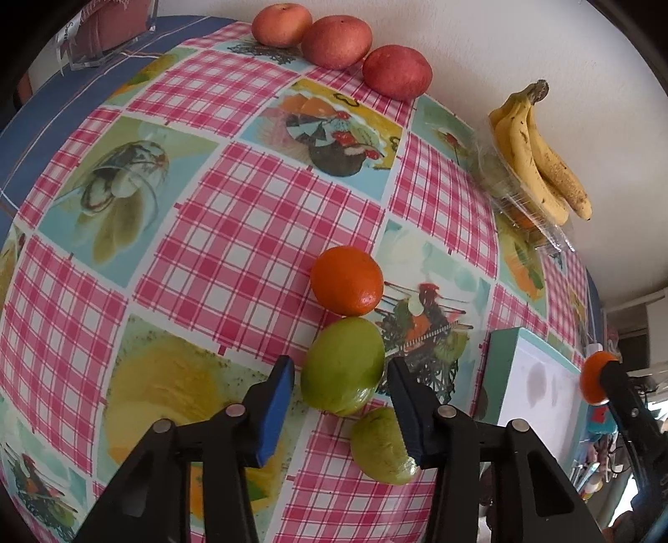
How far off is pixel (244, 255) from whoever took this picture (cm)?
13.7cm.
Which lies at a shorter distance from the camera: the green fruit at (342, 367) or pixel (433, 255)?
The green fruit at (342, 367).
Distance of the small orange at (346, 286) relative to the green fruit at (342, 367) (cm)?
3.9cm.
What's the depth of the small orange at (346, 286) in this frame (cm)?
12.4cm.
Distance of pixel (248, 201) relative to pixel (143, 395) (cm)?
12.9cm.
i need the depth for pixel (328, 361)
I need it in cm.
11.0cm.
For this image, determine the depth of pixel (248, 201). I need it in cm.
14.4cm.
